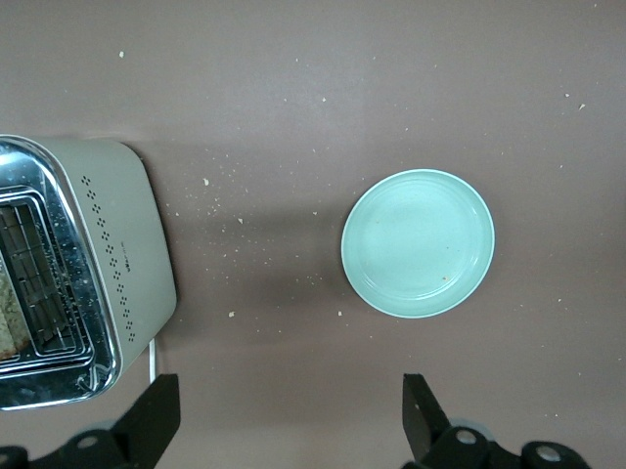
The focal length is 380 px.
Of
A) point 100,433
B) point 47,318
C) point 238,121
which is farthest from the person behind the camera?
point 238,121

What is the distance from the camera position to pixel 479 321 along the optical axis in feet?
1.77

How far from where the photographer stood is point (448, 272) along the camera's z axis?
51.5 centimetres

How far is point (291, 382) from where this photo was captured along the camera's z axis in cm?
55.7

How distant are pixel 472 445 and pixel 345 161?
16.27 inches

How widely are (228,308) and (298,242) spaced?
0.14 m

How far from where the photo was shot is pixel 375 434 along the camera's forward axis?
581mm

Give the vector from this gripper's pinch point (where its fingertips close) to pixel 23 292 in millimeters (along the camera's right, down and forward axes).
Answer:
(-252, -14, 172)

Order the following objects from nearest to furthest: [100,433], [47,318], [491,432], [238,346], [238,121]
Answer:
[100,433] < [47,318] < [238,121] < [238,346] < [491,432]

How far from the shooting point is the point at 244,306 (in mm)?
527

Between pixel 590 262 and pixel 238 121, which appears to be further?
pixel 590 262

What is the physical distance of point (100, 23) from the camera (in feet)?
1.45

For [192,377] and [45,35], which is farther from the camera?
[192,377]

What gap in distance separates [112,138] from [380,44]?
0.35 meters

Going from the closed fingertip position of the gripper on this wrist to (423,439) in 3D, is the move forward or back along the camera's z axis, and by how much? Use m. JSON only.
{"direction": "back", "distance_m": 0.043}

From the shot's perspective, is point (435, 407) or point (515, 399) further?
point (515, 399)

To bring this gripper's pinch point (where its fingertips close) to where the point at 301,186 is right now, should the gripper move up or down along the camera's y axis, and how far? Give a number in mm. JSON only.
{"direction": "up", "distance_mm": 130}

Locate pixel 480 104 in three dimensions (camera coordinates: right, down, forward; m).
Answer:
(0.205, -0.168, 0.470)

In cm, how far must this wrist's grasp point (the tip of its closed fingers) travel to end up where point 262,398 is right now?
44.0

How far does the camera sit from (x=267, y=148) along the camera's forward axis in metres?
0.48

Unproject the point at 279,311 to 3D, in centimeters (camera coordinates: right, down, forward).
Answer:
(-5.2, 10.1, 53.0)

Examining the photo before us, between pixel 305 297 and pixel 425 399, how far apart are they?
404mm

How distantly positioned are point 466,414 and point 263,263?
38.8 cm

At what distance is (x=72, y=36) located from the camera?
0.44m

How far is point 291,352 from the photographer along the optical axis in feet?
1.79

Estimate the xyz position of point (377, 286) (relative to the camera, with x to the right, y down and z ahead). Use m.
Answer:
(0.082, 0.065, 0.515)

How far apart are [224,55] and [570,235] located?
50.9 centimetres
